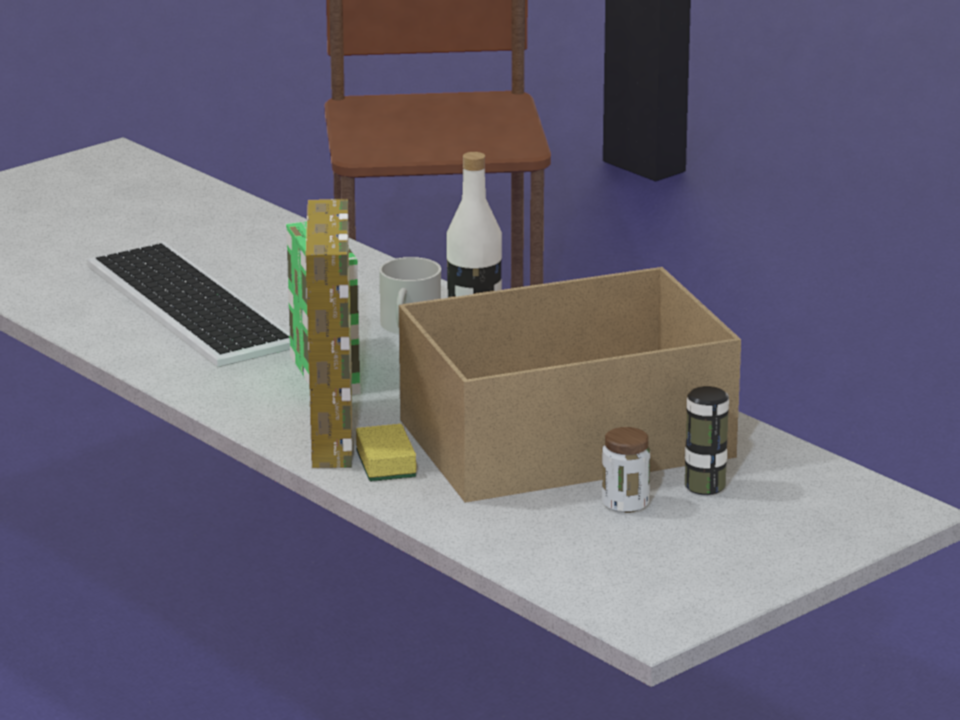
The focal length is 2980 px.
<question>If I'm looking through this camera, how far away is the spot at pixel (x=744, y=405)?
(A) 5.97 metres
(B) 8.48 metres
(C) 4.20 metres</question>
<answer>A</answer>
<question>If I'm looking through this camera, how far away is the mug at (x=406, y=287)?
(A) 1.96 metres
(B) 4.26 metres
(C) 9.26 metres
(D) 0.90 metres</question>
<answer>B</answer>
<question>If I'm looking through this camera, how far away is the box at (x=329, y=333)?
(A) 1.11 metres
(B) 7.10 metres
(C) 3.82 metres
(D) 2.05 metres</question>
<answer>C</answer>
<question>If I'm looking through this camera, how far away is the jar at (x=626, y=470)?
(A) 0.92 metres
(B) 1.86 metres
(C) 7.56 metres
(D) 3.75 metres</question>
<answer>D</answer>
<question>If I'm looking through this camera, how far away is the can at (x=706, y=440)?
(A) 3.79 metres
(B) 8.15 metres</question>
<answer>A</answer>
